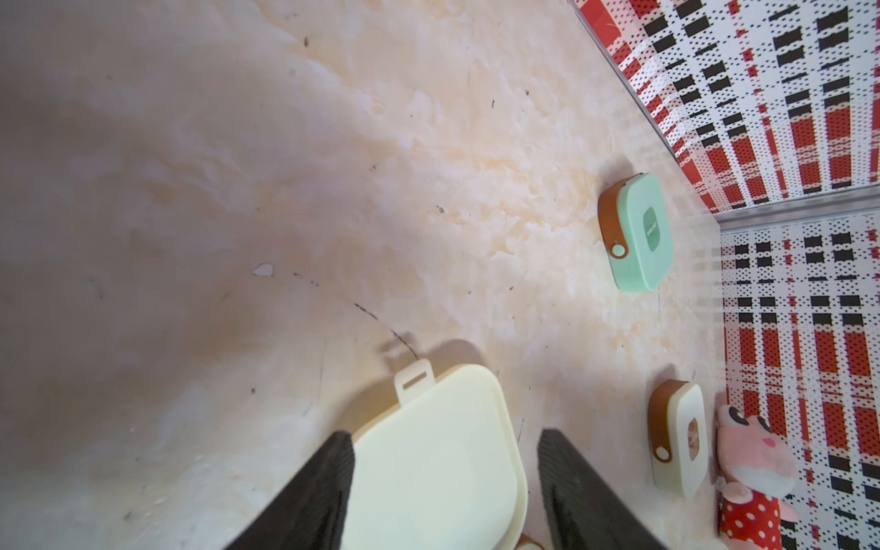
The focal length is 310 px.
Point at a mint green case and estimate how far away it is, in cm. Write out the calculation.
Position in the image: (640, 270)
Edge pixels: (638, 175), (642, 291)
Size in pixels = √((642 - 638)² + (291 - 175)²) = 116 px
Actual size ≈ 11.0 cm
Distance = focal length × actual size / size in pixels = 310 × 11.0 / 116 = 29.4 cm
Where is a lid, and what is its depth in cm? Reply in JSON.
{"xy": [438, 484], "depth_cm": 16.4}
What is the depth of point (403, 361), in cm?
16.1
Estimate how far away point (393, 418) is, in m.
0.15
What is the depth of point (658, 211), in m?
0.34
